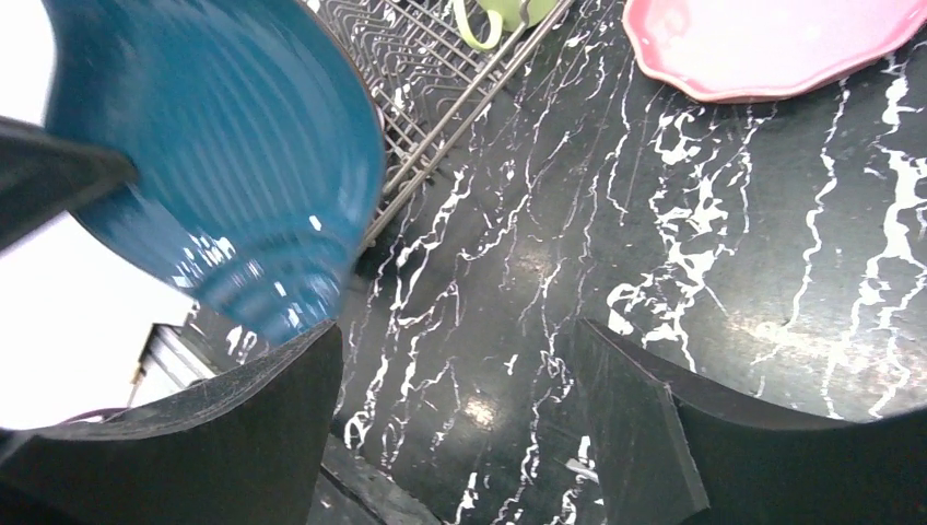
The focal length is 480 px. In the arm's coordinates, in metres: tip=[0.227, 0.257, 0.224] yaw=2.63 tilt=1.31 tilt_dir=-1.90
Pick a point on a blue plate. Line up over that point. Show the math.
Blue plate: at (203, 84)
Going straight down, the gripper lands at: (631, 389)
Error right in the image ≈ -0.110 m
Error up in the image ≈ 0.124 m
Image right, in the arm's axes = (cos(yaw), sin(yaw)) = (cos(2.63), sin(2.63)) = (-0.872, 0.490)
Image up, in the arm's axes = (-sin(yaw), cos(yaw)) = (-0.490, -0.872)
Move = error right × image right + error up × image up = -0.110 × (-0.872, 0.490) + 0.124 × (-0.490, -0.872) = (0.035, -0.162) m
New position = tip + move = (0.227, 0.257) + (0.035, -0.162) = (0.262, 0.095) m
Length of the move = √(0.035² + (-0.162)²) = 0.166 m
Lined up to begin with (within 0.02 m)? 0.166 ≥ 0.02, so no
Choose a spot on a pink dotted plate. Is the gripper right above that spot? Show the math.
Pink dotted plate: at (735, 49)
Going straight down, the gripper lands at: (631, 389)
Error right in the image ≈ 0.108 m
Error up in the image ≈ 0.219 m
Image right, in the arm's axes = (cos(yaw), sin(yaw)) = (cos(2.63), sin(2.63)) = (-0.872, 0.490)
Image up, in the arm's axes = (-sin(yaw), cos(yaw)) = (-0.490, -0.872)
Move = error right × image right + error up × image up = 0.108 × (-0.872, 0.490) + 0.219 × (-0.490, -0.872) = (-0.201, -0.138) m
New position = tip + move = (0.227, 0.257) + (-0.201, -0.138) = (0.026, 0.119) m
Length of the move = √((-0.201)² + (-0.138)²) = 0.244 m
Lined up (within 0.02 m)? 0.244 ≥ 0.02, so no
